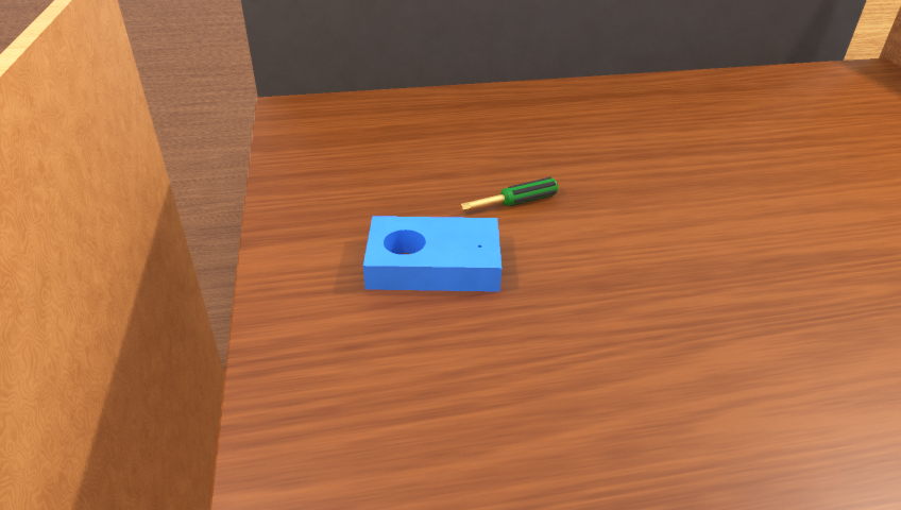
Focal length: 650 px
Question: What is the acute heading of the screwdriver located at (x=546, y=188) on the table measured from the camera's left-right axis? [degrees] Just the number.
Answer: 24

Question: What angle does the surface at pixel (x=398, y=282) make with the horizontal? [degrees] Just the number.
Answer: 90

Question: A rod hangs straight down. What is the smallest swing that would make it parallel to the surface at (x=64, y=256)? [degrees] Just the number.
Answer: 0

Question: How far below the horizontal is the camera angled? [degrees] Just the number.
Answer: 37

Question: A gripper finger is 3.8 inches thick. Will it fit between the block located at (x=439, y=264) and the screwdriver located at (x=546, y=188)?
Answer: No

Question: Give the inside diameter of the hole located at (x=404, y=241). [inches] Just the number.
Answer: 1.8

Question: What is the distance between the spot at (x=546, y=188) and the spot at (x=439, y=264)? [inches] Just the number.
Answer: 8.8

